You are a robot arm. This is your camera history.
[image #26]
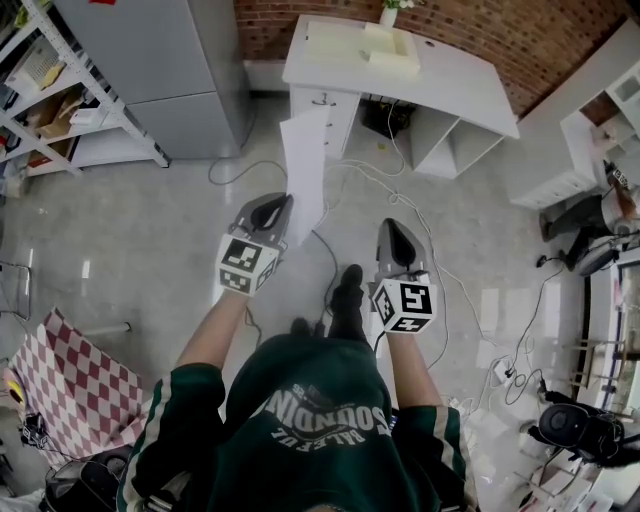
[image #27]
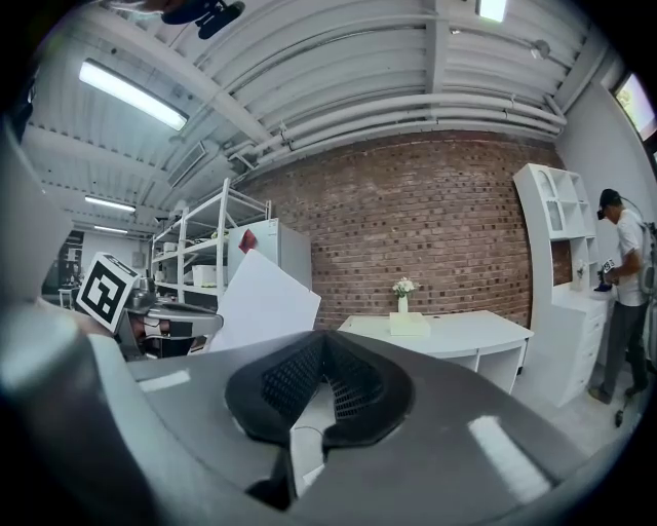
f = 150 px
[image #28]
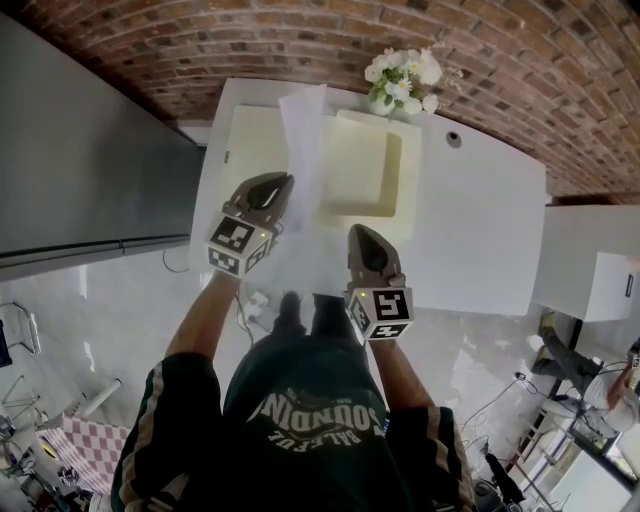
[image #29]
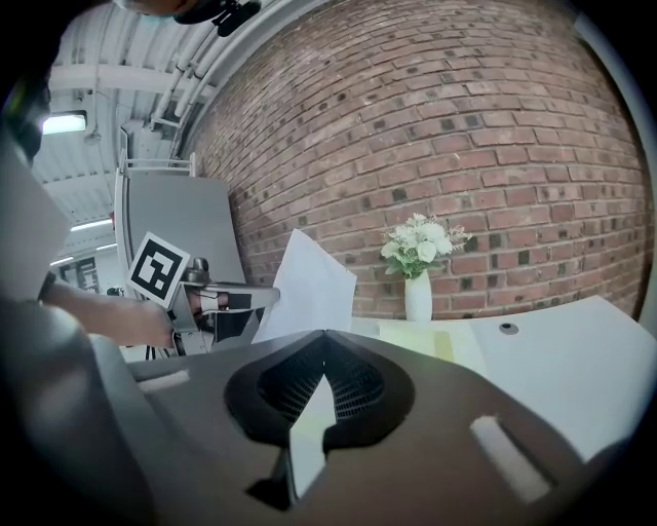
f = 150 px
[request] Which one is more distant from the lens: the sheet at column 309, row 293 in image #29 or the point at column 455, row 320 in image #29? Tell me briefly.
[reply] The point at column 455, row 320 in image #29, it's more distant.
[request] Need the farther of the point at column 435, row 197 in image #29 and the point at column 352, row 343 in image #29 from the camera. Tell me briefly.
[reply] the point at column 435, row 197 in image #29
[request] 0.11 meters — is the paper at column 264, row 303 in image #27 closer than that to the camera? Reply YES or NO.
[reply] NO
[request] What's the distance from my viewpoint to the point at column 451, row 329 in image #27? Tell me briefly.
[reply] Roughly 0.79 meters from the viewpoint.
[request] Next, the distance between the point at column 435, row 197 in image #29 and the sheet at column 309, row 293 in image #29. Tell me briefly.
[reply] Just about 0.41 meters.
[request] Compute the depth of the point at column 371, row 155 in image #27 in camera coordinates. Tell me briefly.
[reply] Approximately 1.39 meters.
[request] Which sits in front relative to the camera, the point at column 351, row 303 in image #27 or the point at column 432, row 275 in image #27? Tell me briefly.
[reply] I'd say the point at column 432, row 275 in image #27.
